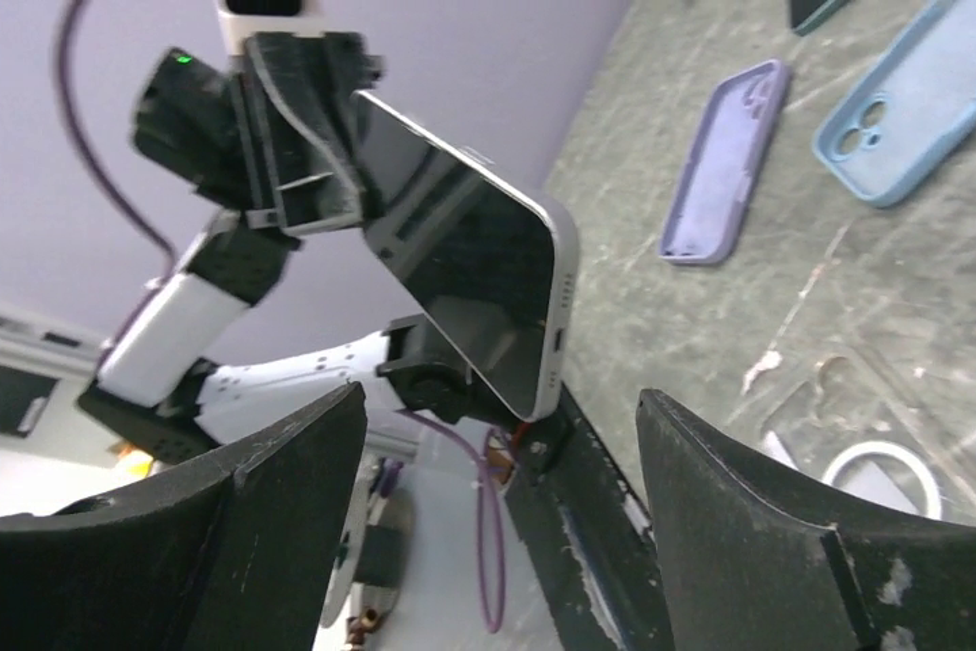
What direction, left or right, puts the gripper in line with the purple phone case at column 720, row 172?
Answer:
Right.
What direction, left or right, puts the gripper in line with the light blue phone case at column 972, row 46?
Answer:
Right.
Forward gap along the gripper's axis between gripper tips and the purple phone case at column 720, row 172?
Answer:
28.7 centimeters.
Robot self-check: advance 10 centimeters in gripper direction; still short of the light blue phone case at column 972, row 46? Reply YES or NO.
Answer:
YES.
